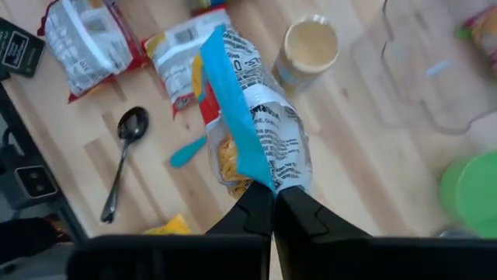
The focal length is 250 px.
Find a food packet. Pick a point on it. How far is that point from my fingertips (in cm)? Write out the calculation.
Where the fingertips would meet: at (272, 183), depth: about 10.9 cm
Food packet: at (92, 43), depth: about 31.1 cm
Forward = object depth - fingertip depth = 31.1 - 10.9 = 20.2 cm
Right of the fingertips: about -20.5 cm
Down from the fingertips: about -13.8 cm
Distance = sqrt(forward^2 + right^2 + down^2) = sqrt(20.2^2 + (-20.5)^2 + (-13.8)^2) = 31.9 cm
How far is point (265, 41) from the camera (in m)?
0.37
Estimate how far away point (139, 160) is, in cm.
35.6
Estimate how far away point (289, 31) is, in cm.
25.5
